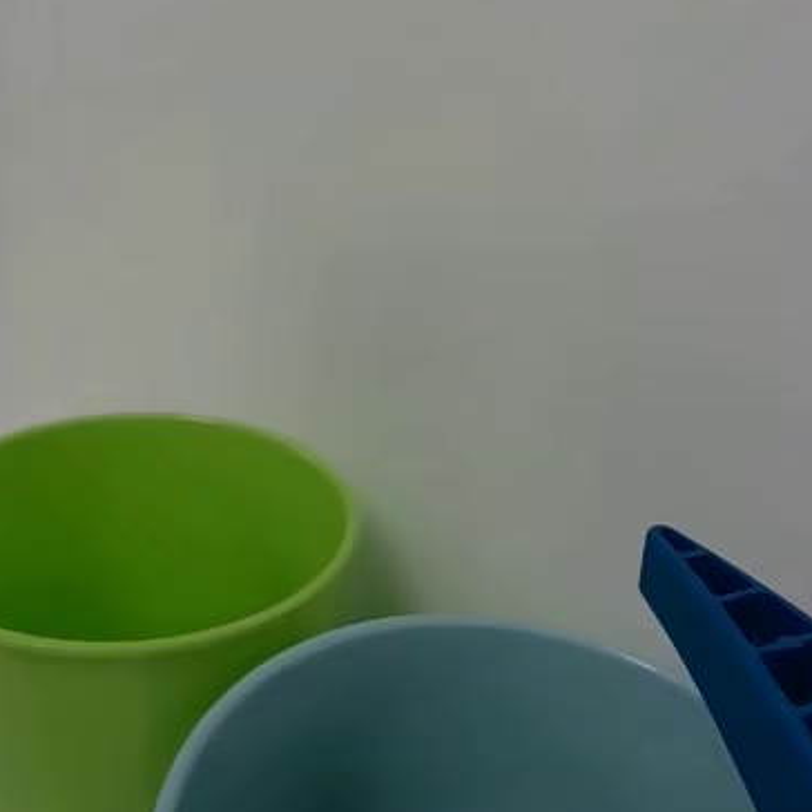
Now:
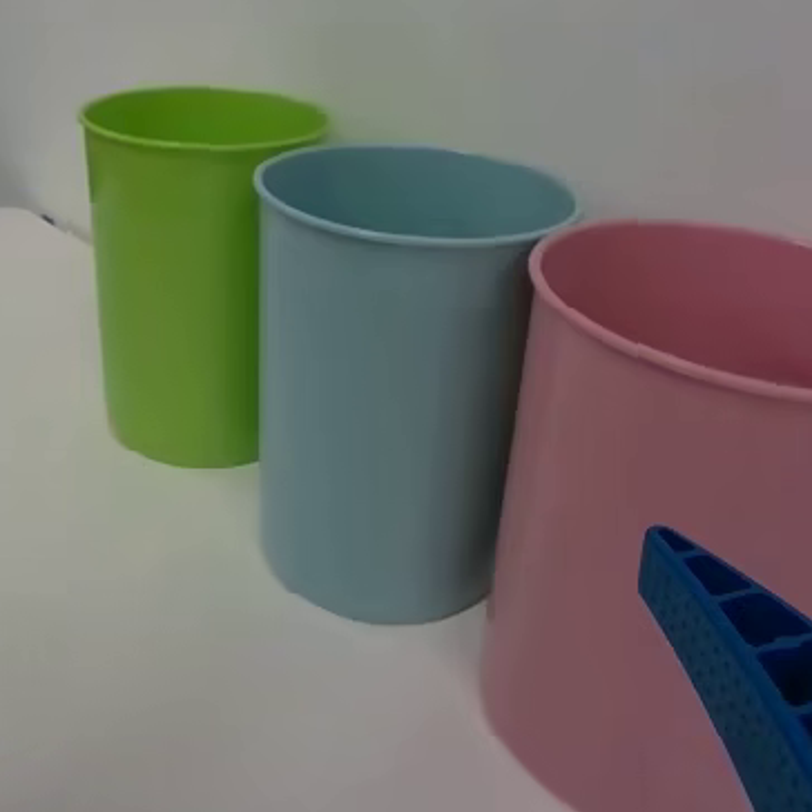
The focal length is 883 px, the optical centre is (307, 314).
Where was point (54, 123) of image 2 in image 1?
[0, 378]
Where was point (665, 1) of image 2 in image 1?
out of view
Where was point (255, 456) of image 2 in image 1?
out of view
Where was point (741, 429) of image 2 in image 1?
out of view
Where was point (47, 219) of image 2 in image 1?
out of view
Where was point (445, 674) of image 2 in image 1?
out of view
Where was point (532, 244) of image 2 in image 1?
out of view
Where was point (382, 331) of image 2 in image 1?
out of view
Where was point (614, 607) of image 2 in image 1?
out of view
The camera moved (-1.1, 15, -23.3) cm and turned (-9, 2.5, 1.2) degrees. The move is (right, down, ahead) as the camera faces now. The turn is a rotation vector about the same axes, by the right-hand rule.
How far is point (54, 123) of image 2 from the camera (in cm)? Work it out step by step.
Match in image 1: (0, 378)
Lens distortion: small
With the camera's turn undone = (0, 378) rotated by (9, -2.5, -1.2) degrees = (-44, 246)
Shift in y = 246 - 123 = 123 px
Pixels from centre = 246 - 314 = -68 px
Depth = (focal length · move down - pixels from centre · move ahead) / shift = (883 · 15 - (-68) · (-23.3)) / 123 = (13245 - 1584.4) / 123 = 11660.6 / 123 = 94.8 cm
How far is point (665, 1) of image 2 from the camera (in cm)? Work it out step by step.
Match in image 1: out of view, so can't triangulate
Depth ≈ 42.8 cm
